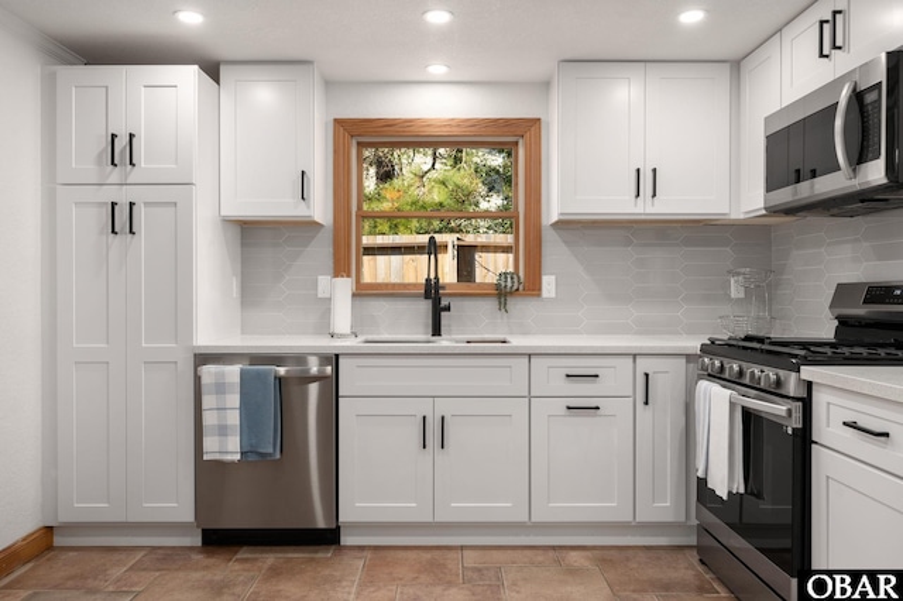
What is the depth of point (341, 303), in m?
3.510
